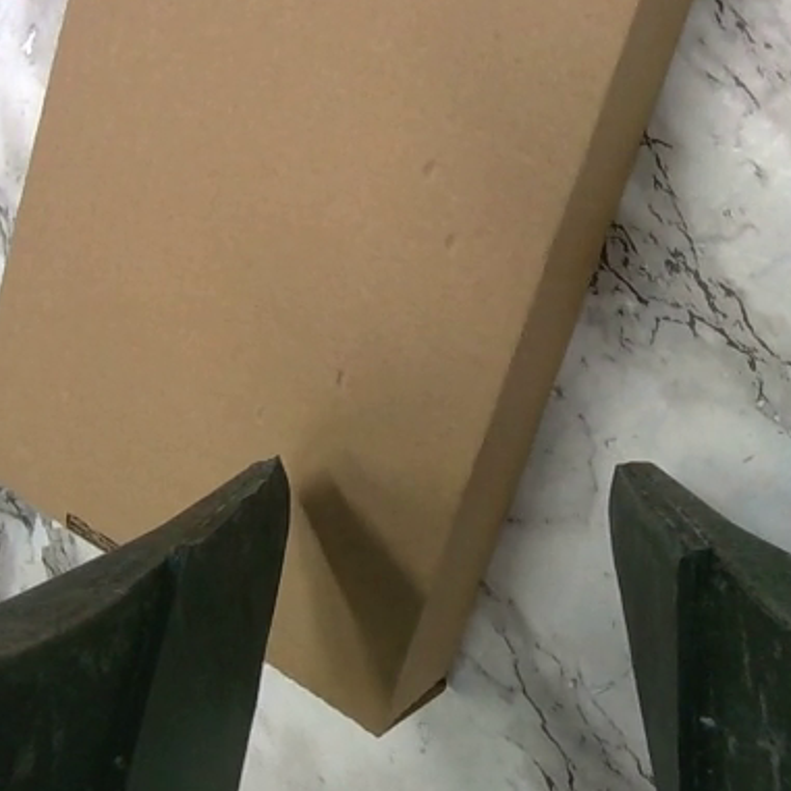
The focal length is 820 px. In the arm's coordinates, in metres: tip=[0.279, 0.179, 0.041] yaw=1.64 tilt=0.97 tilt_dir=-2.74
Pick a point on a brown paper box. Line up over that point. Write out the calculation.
Brown paper box: at (349, 100)
Going straight down, the gripper lands at: (448, 475)
Error right in the picture ≈ -0.017 m
Error up in the picture ≈ 0.069 m
Picture right, in the arm's axes = (cos(yaw), sin(yaw)) = (cos(1.64), sin(1.64)) = (-0.069, 0.998)
Picture up, in the arm's axes = (-sin(yaw), cos(yaw)) = (-0.998, -0.069)
Move = error right × picture right + error up × picture up = -0.017 × (-0.069, 0.998) + 0.069 × (-0.998, -0.069) = (-0.068, -0.022) m
Target = tip + move = (0.279, 0.179) + (-0.068, -0.022) = (0.211, 0.157) m
Length of the move = √((-0.068)² + (-0.022)²) = 0.071 m
Lined up already (within 0.02 m)? 0.071 ≥ 0.02, so no
